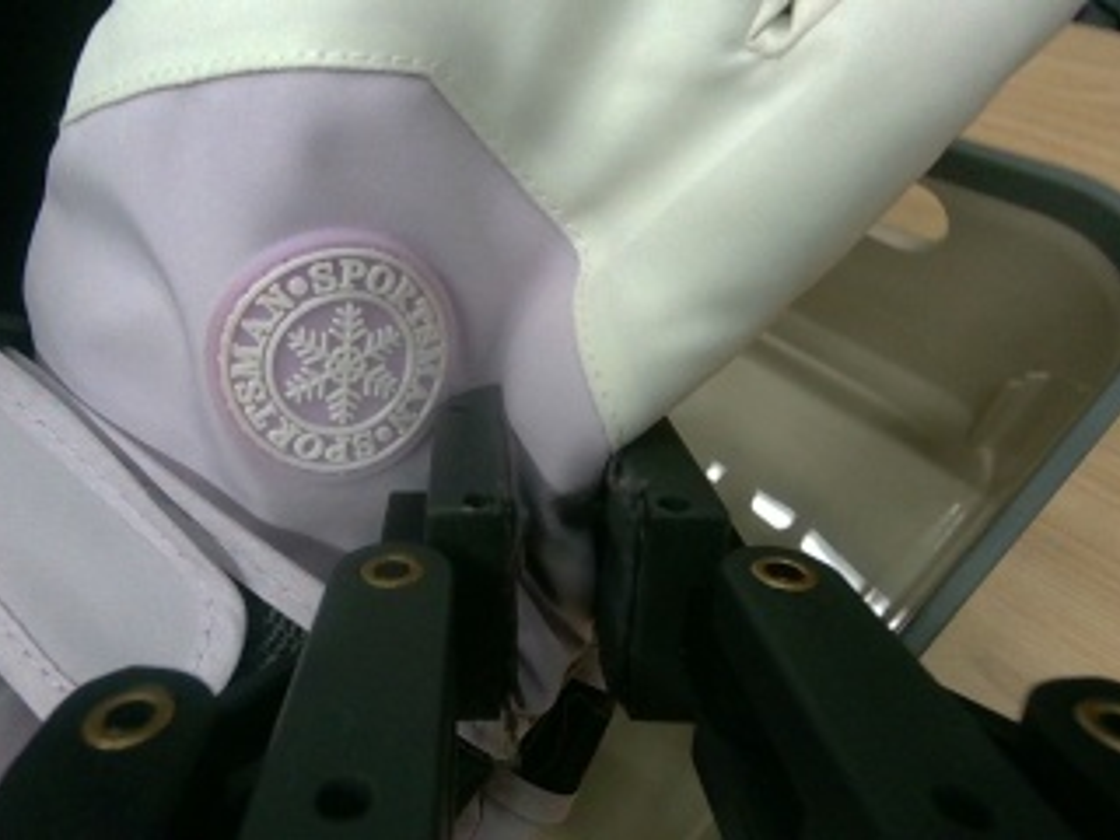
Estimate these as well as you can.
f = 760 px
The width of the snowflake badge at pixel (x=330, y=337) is 2.6 cm.
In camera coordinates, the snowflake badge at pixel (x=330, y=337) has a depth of 8.4 cm.
